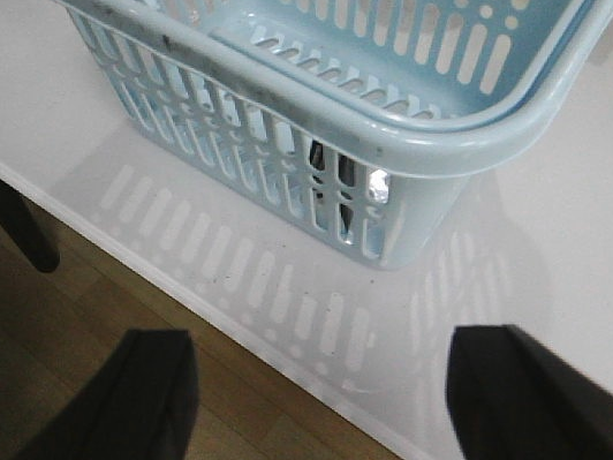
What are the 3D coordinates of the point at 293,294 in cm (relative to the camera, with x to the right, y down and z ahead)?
(-0.9, 4.4, 38.7)

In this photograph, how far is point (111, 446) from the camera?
8.0 cm

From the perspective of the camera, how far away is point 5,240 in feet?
4.252

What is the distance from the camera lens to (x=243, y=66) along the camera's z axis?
9.31 inches

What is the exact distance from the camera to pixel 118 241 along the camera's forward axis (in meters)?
0.411

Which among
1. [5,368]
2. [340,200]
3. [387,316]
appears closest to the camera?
[340,200]

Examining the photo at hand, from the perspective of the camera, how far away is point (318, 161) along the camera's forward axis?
312mm

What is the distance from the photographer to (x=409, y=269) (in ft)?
1.296

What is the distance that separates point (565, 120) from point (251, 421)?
836 mm

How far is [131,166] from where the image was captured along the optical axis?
0.442 metres

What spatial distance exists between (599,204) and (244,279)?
264 mm

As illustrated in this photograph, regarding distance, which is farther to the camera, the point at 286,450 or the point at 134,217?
the point at 286,450

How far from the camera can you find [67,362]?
1161 mm

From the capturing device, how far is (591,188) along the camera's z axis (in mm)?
425

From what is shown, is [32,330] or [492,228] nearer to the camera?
[492,228]

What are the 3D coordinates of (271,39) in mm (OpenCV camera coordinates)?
(-31, -168, 499)

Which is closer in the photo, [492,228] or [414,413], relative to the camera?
[414,413]

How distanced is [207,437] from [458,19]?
907mm

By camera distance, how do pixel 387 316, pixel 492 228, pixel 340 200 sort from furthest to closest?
pixel 492 228, pixel 387 316, pixel 340 200

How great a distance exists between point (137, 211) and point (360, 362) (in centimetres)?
19.6

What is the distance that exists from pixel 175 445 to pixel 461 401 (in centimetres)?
5.2

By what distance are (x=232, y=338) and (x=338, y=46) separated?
0.265 metres

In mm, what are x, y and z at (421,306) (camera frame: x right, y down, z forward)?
(77, 51, 382)
